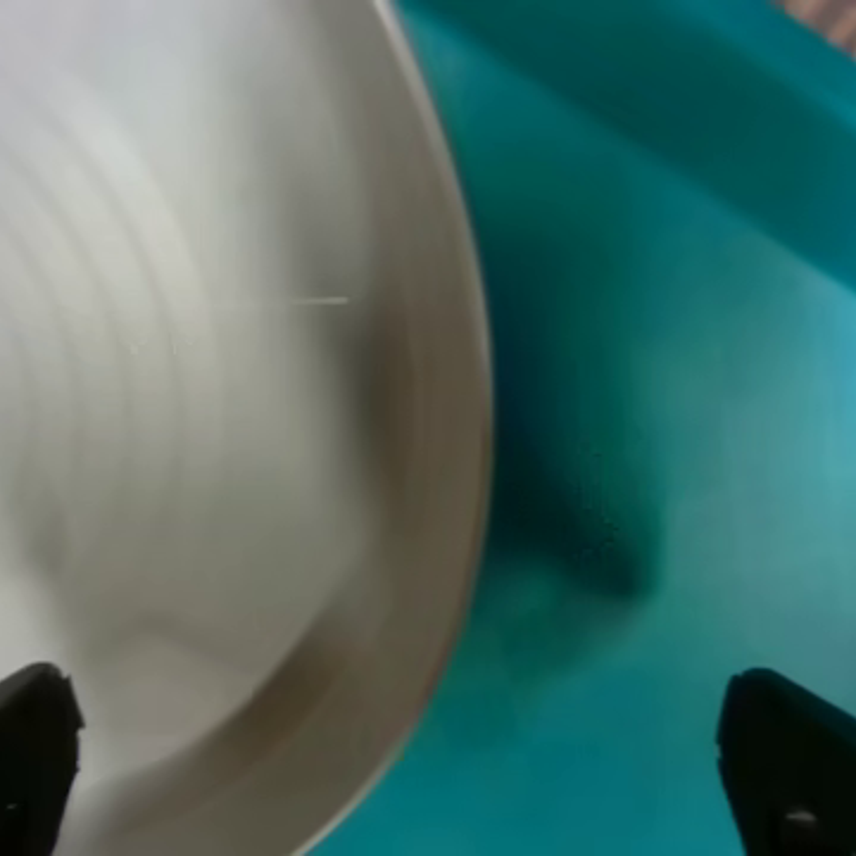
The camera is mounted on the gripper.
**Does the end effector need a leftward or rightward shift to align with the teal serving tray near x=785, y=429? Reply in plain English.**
right

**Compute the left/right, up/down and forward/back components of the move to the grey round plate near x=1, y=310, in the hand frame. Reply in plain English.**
It's 5.5 centimeters to the left, 4.1 centimeters up and 3.1 centimeters forward.

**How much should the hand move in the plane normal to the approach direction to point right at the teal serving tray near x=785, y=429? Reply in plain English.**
In the tool frame, pointing the fingers straight at the teal serving tray near x=785, y=429 calls for a shift of 5.3 centimeters to the right and 2.7 centimeters up.

